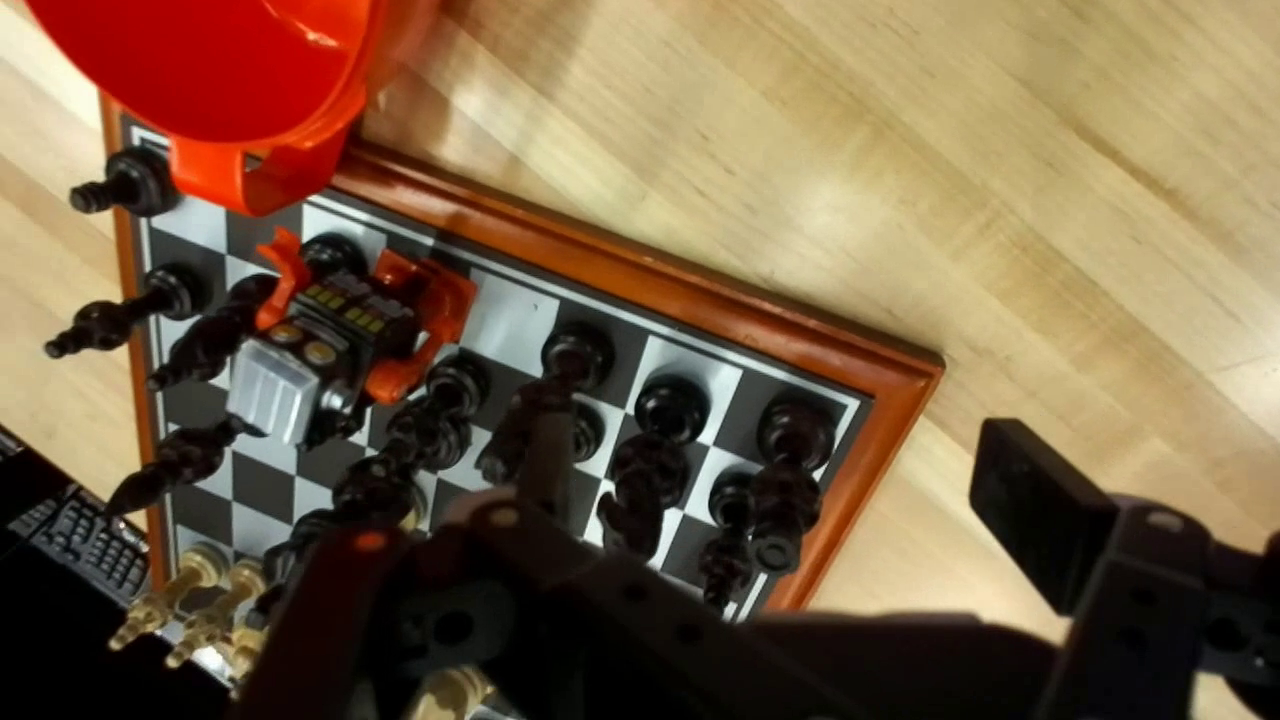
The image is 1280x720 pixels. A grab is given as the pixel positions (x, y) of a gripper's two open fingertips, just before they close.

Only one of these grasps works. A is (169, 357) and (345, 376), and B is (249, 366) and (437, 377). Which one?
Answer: B

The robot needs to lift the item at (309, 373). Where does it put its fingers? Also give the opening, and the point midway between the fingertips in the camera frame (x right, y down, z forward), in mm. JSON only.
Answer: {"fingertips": [[245, 292], [418, 390]], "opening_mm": 69, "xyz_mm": [-107, -7, 253]}

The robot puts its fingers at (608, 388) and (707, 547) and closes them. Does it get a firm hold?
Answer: Yes

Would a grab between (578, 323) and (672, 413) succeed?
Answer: No

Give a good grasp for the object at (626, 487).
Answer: [[603, 432], [688, 516]]

